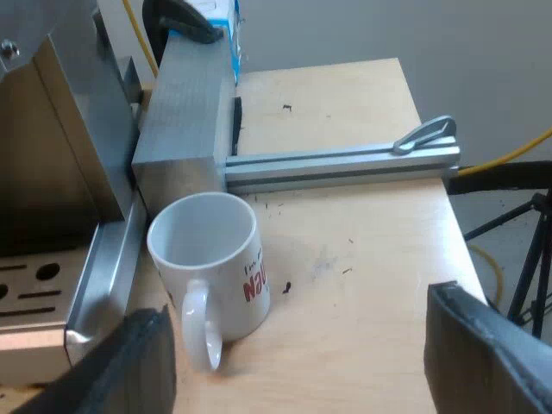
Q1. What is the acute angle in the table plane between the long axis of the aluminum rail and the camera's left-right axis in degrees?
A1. 2 deg.

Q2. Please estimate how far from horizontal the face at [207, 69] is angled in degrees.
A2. 1 deg.

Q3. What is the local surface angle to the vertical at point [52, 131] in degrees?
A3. 2 deg.

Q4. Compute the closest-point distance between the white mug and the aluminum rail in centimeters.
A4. 10 cm.

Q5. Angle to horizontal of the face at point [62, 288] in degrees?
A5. 2 deg.

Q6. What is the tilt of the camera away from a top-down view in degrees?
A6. 48 deg.

